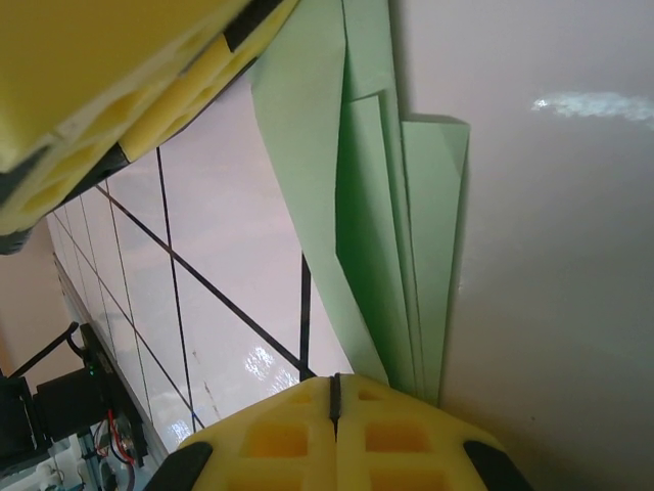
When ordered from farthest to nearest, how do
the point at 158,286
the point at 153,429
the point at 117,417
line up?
1. the point at 117,417
2. the point at 153,429
3. the point at 158,286

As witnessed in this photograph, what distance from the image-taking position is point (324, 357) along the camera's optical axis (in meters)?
0.110

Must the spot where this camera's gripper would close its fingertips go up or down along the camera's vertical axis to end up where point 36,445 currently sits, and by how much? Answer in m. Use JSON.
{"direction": "down", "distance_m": 0.152}

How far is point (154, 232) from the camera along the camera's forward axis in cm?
19.9

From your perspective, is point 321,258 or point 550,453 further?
point 321,258

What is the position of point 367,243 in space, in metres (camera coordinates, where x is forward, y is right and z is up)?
(0.085, 0.009, 0.001)

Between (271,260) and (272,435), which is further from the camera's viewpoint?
(271,260)

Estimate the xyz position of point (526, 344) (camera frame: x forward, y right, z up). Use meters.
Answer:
(0.064, 0.032, -0.015)

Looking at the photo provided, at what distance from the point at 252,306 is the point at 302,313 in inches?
1.15

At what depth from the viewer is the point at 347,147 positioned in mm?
82

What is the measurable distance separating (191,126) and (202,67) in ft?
0.218

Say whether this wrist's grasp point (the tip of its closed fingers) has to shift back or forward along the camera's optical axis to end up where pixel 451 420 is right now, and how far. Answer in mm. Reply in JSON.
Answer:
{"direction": "back", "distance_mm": 24}

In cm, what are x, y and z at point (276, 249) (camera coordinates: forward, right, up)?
(11.5, -1.4, 0.0)

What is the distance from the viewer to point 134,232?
8.99 inches

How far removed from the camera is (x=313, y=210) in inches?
3.78

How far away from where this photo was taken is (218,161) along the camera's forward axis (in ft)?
0.423

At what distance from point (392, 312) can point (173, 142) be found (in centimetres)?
11.3

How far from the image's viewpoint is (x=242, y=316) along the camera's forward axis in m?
0.144

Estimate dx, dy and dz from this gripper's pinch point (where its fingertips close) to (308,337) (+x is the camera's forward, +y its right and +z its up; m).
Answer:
(0.021, -0.007, 0.010)

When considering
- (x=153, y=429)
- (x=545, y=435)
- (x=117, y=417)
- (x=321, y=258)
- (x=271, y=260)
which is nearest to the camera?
(x=545, y=435)

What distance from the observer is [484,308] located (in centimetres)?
6.8

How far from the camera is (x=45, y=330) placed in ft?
2.236

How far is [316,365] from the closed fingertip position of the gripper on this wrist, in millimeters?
22

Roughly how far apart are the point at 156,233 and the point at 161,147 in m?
0.050

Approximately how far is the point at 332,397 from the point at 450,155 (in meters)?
0.049

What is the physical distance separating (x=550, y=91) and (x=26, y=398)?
1.652 feet

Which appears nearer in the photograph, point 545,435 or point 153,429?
point 545,435
